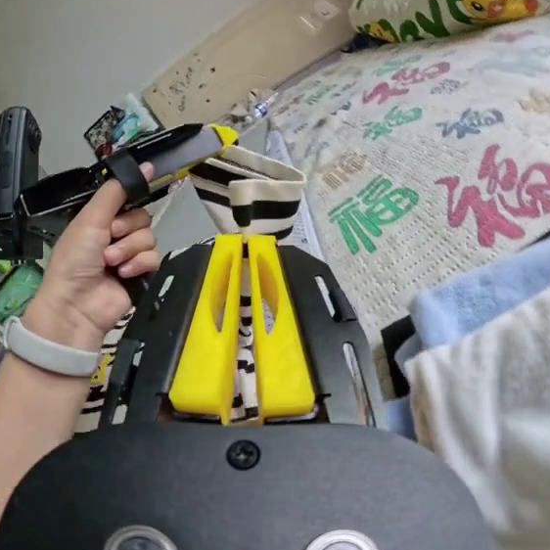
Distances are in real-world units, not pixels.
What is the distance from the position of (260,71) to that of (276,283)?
1.921 metres

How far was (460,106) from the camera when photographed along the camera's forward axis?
291 millimetres

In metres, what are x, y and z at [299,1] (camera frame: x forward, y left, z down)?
(1.222, -0.216, -1.746)

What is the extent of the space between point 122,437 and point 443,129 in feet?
1.322

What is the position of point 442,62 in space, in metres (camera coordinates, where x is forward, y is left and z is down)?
(0.426, -0.386, -0.445)

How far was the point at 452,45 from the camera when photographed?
469mm

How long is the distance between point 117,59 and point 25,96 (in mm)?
900

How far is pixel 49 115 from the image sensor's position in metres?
1.441

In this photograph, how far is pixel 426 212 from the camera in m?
0.229

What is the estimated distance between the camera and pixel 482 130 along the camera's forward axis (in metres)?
0.236

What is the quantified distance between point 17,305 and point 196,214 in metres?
1.860

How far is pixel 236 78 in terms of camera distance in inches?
59.18

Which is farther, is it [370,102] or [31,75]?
[31,75]

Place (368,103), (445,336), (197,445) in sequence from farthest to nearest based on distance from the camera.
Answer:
(368,103), (445,336), (197,445)

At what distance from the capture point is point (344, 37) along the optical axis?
4.507 ft

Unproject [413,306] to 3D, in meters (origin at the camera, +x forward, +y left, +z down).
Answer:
(0.138, -0.074, 0.018)

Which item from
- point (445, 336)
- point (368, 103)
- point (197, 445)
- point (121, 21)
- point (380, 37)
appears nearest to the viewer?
point (197, 445)

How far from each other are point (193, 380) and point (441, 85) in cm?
55.3

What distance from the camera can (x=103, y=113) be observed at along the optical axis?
153.2cm

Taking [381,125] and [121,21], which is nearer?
[381,125]

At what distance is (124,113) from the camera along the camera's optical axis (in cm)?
150.9

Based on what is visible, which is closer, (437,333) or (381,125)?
(437,333)

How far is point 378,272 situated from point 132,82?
2096 millimetres
